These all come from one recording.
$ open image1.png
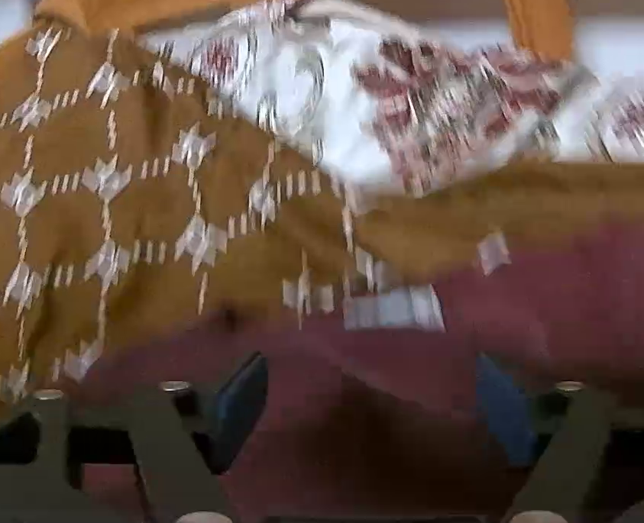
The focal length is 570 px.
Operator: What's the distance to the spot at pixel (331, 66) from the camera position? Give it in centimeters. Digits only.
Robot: 41.9
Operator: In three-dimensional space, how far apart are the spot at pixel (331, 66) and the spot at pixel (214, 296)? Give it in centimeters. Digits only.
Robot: 19.9
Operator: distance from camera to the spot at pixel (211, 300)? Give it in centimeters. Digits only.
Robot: 34.6
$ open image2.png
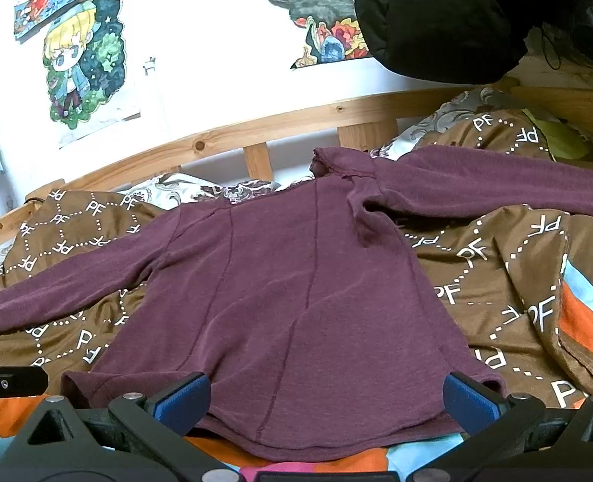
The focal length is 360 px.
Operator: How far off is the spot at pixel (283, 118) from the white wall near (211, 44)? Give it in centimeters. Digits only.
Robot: 25.1
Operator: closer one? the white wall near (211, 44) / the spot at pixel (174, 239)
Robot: spot at pixel (174, 239)
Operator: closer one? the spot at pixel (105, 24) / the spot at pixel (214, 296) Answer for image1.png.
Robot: spot at pixel (214, 296)
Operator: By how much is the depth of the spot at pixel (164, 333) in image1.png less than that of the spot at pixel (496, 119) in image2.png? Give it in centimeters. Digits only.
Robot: 7.8
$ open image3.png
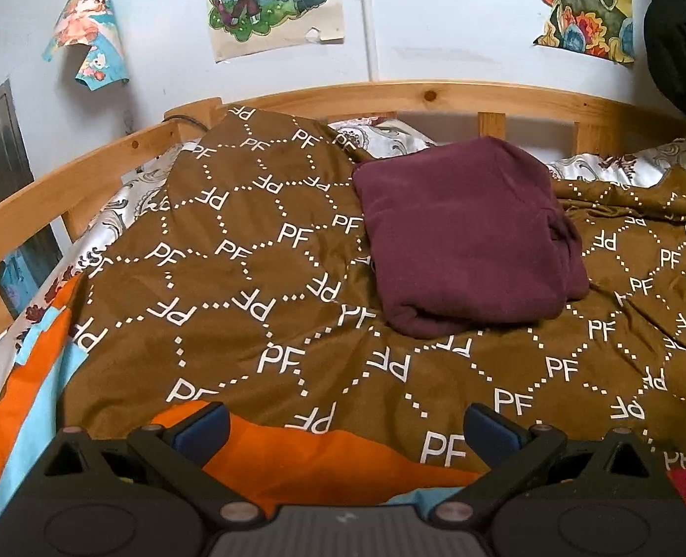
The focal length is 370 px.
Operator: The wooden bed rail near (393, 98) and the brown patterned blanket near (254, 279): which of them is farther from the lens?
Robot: wooden bed rail
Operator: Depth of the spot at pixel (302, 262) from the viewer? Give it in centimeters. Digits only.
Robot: 35.7
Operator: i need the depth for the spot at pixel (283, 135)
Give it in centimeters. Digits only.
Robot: 46.0
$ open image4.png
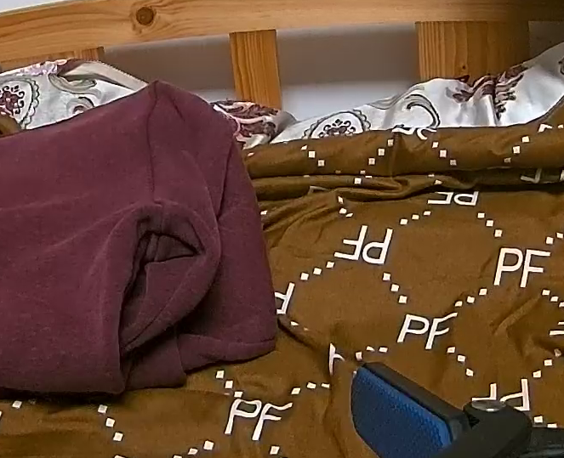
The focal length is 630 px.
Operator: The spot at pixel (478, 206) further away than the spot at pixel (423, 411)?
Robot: yes
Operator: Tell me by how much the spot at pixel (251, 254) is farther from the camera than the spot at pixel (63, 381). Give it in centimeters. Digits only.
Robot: 7.1
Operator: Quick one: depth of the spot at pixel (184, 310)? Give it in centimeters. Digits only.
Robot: 32.7
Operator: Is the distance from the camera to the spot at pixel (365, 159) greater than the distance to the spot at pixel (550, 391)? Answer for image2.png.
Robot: yes
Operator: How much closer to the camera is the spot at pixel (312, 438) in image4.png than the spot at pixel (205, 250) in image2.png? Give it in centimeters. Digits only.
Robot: 22.6
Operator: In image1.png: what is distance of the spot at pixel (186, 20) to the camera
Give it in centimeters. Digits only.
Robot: 54.7
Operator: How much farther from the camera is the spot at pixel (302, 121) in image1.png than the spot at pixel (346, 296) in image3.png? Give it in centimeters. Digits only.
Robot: 8.2
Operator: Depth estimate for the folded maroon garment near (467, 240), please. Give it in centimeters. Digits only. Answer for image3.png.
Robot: 31.8
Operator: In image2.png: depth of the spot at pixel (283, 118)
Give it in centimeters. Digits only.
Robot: 68.1
